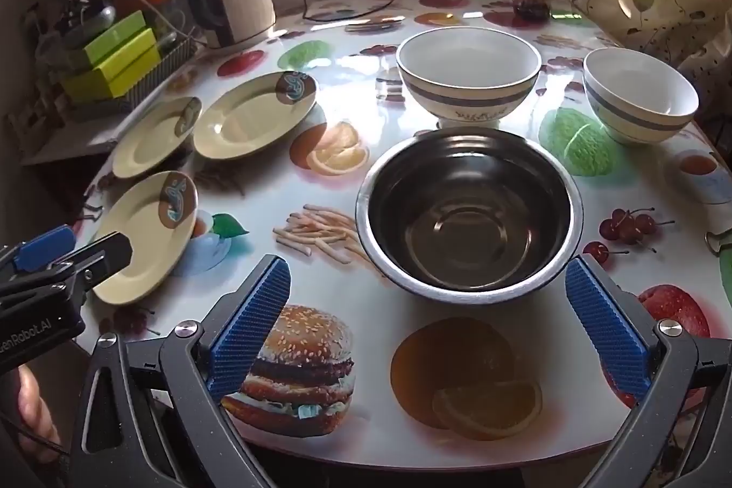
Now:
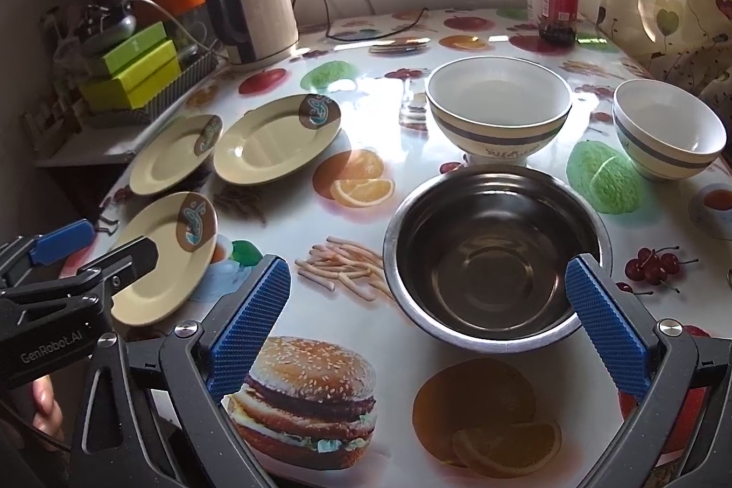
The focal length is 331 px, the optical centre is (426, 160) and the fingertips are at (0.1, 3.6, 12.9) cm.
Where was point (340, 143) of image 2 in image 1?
[315, 116]
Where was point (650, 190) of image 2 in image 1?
[624, 154]
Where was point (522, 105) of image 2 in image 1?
[491, 69]
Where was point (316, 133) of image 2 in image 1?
[293, 107]
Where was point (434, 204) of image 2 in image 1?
[405, 167]
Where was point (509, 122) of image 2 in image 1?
[477, 84]
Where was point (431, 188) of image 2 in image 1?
[402, 151]
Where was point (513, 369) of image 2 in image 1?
[490, 328]
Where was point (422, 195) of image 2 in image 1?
[393, 158]
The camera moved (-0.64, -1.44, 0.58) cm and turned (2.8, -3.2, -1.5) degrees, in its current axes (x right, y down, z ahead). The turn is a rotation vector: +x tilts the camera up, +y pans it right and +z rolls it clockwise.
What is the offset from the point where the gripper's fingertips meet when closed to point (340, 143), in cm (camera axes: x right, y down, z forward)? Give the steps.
Match in image 1: (315, 116)
Lens distortion: too large to triangulate
Estimated depth ≈ 32.4 cm
Right of the camera ≈ -8.6 cm
Down from the camera ≈ -1.7 cm
From the fingertips = (right, down, depth) - fingertips = (-8.6, -1.7, 32.4) - (0.1, 3.6, 12.9) = (-8.7, -5.3, 19.5) cm
Would closing now pinch that exact spot? no
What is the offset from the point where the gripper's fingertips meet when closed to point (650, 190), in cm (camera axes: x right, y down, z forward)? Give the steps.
Match in image 1: (624, 154)
Lens distortion: too large to triangulate
Estimated depth ≈ 23.8 cm
Right of the camera ≈ 19.4 cm
Down from the camera ≈ 2.6 cm
From the fingertips = (right, down, depth) - fingertips = (19.4, 2.6, 23.8) - (0.1, 3.6, 12.9) = (19.3, -1.0, 10.9) cm
Would closing now pinch that exact spot? no
